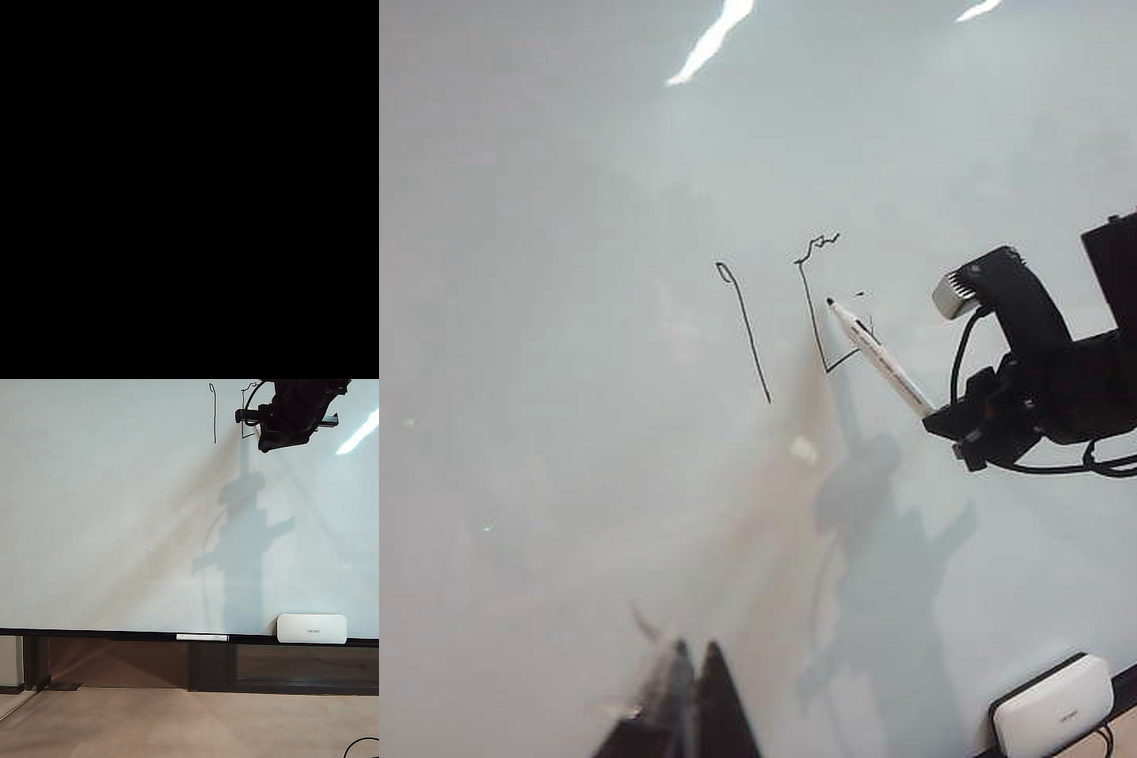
Q: How far from the camera would you say the eraser @ (x=1051, y=704) is?
A: ~26.4 in
Q: What's the spatial distance between the pen @ (x=878, y=357) and the spot at (x=965, y=425)?
A: ~4.6 in
Q: What distance separates the spot at (x=416, y=671) from the camera?
A: ~19.6 in
Q: Where along the depth axis is the spot at (x=1013, y=123), counting from the camera?
A: ~24.2 in
